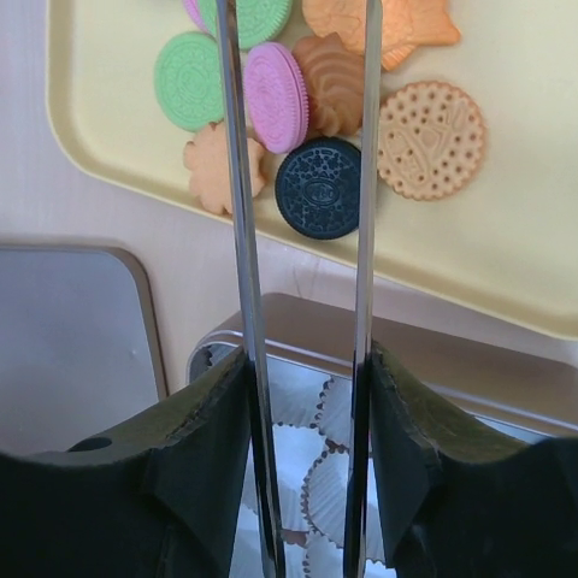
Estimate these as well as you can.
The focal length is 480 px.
- forward reach from fingertips to the black cookie: 3.7 in
- the black cookie side-to-side offset from the jaws: 0.1 in right
